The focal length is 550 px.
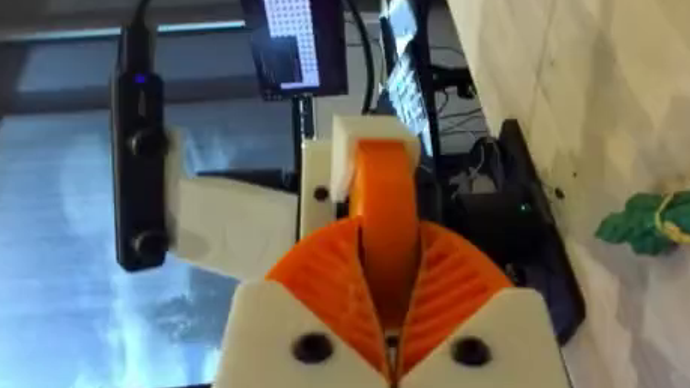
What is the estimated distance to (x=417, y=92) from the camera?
0.83 meters

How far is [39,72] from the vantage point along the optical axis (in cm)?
334.4

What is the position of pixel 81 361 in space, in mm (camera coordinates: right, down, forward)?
(-1153, 739, 2487)

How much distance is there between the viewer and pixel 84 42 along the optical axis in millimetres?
3449

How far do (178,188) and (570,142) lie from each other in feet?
0.89

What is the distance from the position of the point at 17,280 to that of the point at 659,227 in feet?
9.82

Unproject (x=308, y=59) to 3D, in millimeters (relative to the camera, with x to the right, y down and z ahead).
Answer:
(-139, -527, 2174)

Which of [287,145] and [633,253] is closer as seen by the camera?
[633,253]

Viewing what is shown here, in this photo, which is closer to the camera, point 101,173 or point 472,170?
point 472,170

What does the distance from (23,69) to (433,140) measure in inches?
130.89

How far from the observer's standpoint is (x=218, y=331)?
99.71 inches

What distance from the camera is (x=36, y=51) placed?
3.43 meters

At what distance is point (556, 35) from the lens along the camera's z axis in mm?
394

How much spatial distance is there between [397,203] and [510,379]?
0.241 feet

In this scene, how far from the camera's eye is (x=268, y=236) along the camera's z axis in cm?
32.3

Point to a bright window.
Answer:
(27,254)

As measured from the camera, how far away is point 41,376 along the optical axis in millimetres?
2461

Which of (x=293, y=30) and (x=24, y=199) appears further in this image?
(x=24, y=199)
